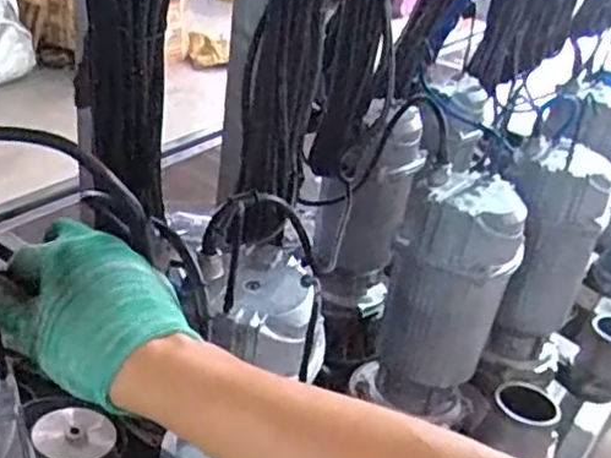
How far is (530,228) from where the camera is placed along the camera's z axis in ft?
3.21

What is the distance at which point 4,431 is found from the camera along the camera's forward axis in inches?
17.13

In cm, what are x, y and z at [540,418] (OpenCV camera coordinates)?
(26.4, 21.5, 85.1)

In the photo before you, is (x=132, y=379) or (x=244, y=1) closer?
(x=132, y=379)

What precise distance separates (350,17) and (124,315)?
0.54 meters

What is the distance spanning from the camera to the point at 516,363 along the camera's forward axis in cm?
103.8

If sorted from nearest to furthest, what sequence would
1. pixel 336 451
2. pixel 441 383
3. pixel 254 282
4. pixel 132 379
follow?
pixel 336 451 < pixel 132 379 < pixel 254 282 < pixel 441 383

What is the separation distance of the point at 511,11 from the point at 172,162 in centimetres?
86.9

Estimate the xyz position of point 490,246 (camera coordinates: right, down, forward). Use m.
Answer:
(0.190, 0.019, 0.782)

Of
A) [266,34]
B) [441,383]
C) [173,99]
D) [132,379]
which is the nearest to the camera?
[132,379]

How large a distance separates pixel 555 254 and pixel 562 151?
0.13m

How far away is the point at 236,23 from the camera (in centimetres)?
73.9

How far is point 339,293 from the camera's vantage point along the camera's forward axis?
3.627 feet

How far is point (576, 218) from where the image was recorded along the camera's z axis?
93.5 cm

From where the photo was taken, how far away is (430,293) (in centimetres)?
82.2

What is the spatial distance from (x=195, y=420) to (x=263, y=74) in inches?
16.03

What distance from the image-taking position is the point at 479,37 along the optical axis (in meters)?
1.25

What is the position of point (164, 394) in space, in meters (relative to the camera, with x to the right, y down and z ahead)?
(-0.075, 0.089, 0.378)

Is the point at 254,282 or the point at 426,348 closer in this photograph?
the point at 254,282

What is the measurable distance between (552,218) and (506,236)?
19.5cm

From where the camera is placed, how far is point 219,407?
0.37 meters

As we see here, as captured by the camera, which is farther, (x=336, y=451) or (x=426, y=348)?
(x=426, y=348)

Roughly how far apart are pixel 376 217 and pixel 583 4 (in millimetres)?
912
